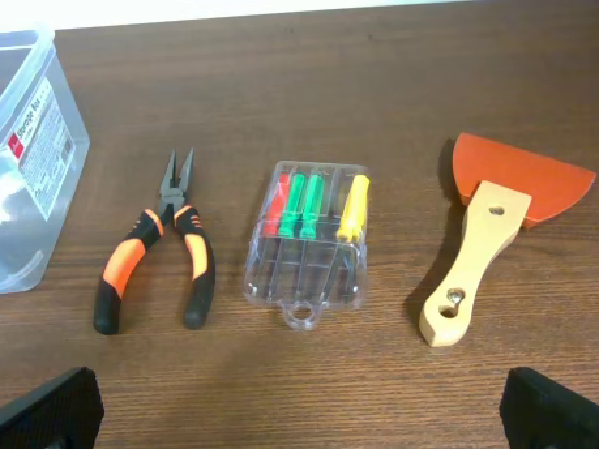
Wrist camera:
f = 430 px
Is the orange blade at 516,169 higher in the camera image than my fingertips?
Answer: yes
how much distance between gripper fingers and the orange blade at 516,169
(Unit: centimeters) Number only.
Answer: 27.6
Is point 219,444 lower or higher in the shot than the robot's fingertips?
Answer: lower
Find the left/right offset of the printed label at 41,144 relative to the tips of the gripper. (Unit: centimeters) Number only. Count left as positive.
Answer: 16.8
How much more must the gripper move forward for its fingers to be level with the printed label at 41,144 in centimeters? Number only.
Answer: 20.0
